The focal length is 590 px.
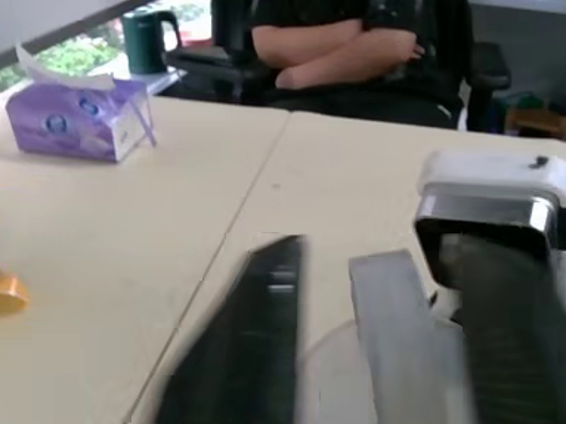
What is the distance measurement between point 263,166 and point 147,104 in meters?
0.152

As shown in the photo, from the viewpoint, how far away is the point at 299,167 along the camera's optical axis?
24.73 inches

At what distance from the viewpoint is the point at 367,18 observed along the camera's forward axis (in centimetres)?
109.8

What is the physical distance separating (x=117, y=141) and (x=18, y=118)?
10.3 centimetres

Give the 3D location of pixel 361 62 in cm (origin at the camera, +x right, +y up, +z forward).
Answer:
(14.8, 28.2, 109.4)

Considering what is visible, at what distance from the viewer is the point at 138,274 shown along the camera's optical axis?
1.566 ft

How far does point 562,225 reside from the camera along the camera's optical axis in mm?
160

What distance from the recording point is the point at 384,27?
3.525 ft

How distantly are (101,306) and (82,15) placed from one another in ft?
2.751

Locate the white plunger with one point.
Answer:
(396, 349)

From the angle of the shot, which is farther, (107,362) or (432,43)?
(432,43)

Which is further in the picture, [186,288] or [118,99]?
[118,99]

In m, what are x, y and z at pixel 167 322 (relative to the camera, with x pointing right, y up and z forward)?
(-0.084, -0.081, 0.431)

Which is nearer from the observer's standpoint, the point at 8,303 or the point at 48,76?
the point at 8,303

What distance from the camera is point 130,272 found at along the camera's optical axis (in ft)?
1.572

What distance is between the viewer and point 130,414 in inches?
14.30

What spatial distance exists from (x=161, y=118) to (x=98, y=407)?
42.7 centimetres

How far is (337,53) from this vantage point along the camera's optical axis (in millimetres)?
1112
